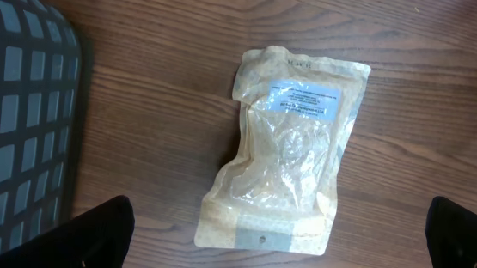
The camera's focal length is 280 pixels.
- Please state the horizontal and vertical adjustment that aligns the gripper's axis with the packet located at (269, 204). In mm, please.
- Go 6 mm to the left and 141 mm down.
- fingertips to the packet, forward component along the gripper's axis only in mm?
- The packet is 151 mm ahead.
